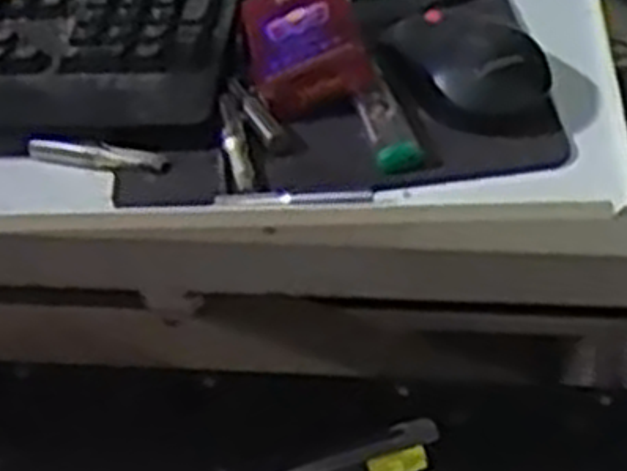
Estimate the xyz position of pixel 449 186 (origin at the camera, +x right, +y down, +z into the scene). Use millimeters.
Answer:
(65, -23, 603)

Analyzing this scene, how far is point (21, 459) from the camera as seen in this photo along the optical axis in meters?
0.81

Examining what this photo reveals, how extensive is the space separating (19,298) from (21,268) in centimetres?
8.4

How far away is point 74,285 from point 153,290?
3.27 inches

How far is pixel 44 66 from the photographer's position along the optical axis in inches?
26.80

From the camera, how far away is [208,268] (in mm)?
1137

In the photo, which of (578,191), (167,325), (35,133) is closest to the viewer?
(578,191)

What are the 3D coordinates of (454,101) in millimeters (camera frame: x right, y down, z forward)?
(70, -67, 627)

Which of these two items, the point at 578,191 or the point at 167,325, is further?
the point at 167,325

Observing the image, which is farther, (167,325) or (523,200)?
(167,325)

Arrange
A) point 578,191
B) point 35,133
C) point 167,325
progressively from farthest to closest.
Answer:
point 167,325, point 35,133, point 578,191

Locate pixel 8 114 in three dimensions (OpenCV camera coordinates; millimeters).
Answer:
(-162, -65, 665)

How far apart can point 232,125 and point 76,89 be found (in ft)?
0.31

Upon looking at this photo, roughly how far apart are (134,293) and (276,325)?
0.19m

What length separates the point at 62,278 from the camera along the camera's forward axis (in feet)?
3.97

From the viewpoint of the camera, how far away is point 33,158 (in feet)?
2.20

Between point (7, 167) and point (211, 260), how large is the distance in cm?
44.8

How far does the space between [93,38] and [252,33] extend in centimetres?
9.1

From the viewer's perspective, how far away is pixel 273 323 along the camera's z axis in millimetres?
1344

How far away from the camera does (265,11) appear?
26.72 inches

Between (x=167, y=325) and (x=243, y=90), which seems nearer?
(x=243, y=90)

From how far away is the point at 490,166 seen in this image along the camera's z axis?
2.017 ft

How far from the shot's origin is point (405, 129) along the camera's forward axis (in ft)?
2.03
